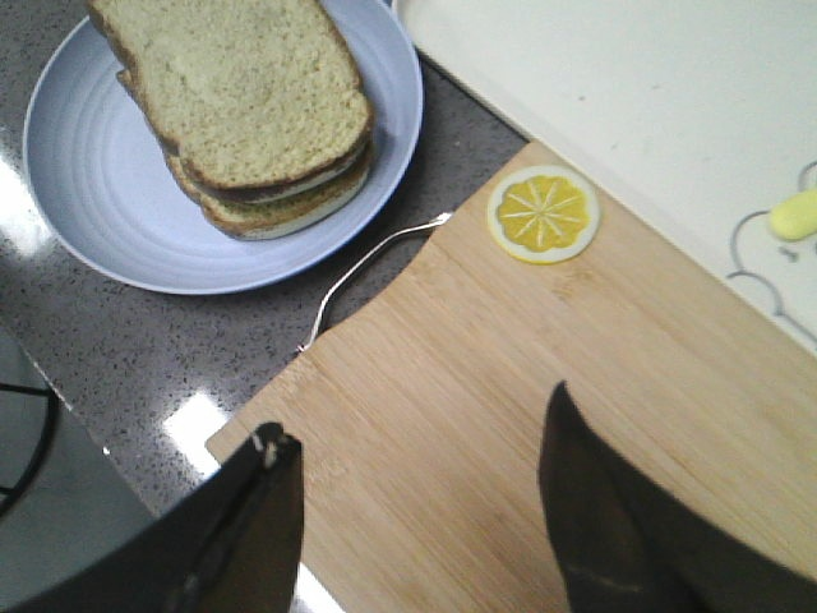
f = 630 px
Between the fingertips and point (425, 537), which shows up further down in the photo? Point (425, 537).
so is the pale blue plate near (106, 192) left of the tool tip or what Yes.
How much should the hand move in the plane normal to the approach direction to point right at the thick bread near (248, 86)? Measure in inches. 3.4 in left and 2.2 in up.
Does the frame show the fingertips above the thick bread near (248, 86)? No.
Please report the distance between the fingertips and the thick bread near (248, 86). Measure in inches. 10.4 in.
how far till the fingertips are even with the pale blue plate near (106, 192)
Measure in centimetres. 26.7 cm.
